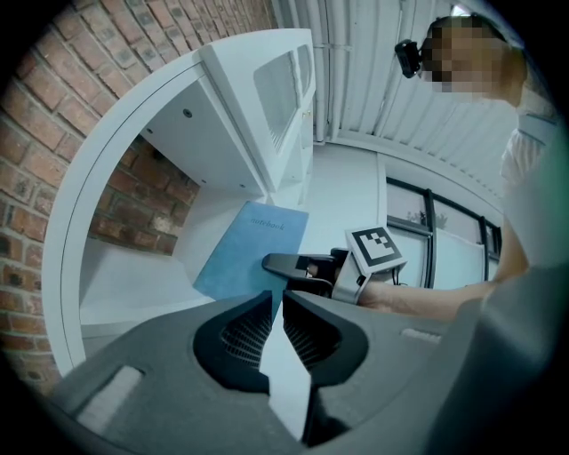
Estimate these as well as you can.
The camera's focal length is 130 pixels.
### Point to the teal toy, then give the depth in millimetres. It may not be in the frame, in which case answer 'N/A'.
N/A

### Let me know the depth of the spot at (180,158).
238 millimeters.

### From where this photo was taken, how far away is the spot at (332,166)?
1473 millimeters.

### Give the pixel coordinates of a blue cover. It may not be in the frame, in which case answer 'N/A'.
(252,251)

